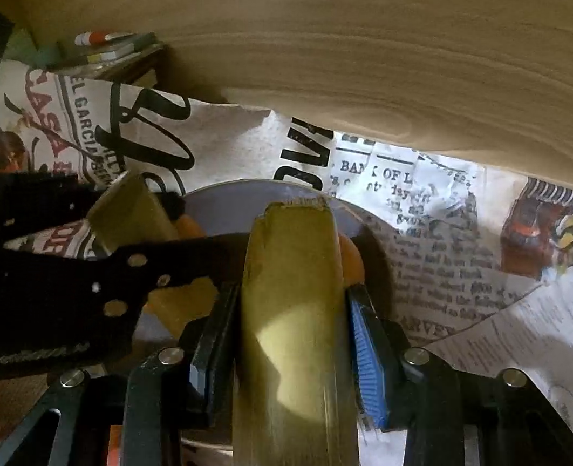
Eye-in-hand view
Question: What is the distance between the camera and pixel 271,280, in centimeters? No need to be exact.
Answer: 11 cm

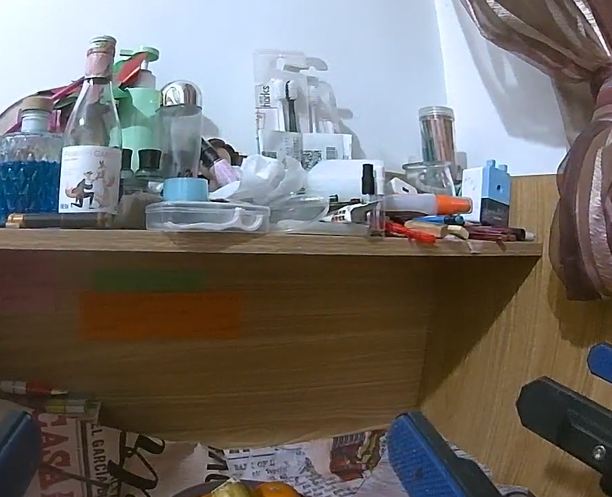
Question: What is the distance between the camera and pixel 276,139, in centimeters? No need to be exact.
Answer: 48 cm

